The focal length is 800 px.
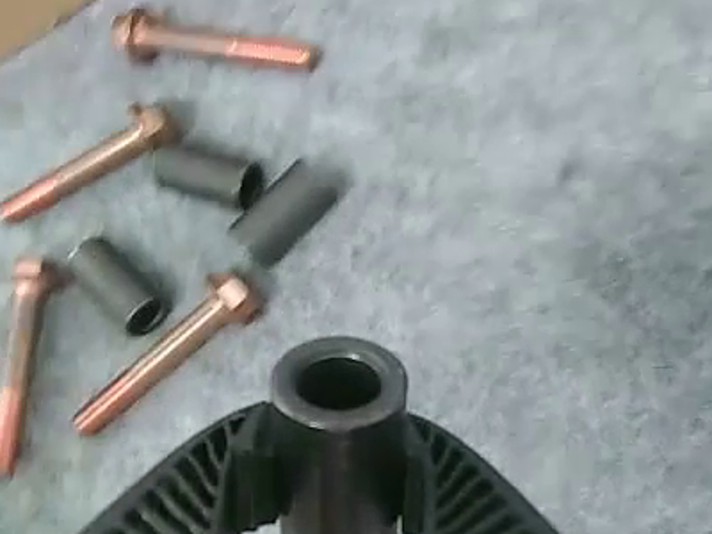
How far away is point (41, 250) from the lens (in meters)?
0.298

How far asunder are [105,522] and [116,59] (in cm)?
24.5

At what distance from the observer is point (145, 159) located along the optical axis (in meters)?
0.295

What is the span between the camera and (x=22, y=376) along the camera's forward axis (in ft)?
0.908

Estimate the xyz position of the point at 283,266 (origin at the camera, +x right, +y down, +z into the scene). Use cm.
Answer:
(-2.4, 0.0, 26.8)

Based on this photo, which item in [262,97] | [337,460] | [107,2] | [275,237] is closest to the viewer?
[337,460]

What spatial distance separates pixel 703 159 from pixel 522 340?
0.250 ft

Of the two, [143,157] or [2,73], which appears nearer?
[143,157]

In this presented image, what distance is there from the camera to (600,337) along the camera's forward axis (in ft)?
0.762

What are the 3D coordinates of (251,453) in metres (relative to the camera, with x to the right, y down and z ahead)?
(-0.015, 0.027, 0.115)

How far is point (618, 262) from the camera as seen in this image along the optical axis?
0.237 metres

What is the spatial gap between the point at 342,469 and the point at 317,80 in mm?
194

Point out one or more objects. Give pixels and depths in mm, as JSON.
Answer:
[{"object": "loose sleeves", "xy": [123, 283], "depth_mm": 266}, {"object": "black sleeve", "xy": [339, 481], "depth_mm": 114}]

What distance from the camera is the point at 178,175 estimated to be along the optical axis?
10.65 inches

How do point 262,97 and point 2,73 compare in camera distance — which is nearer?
point 262,97

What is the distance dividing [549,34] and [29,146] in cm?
19.5

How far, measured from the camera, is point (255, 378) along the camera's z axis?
0.855 feet

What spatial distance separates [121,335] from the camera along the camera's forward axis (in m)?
0.279
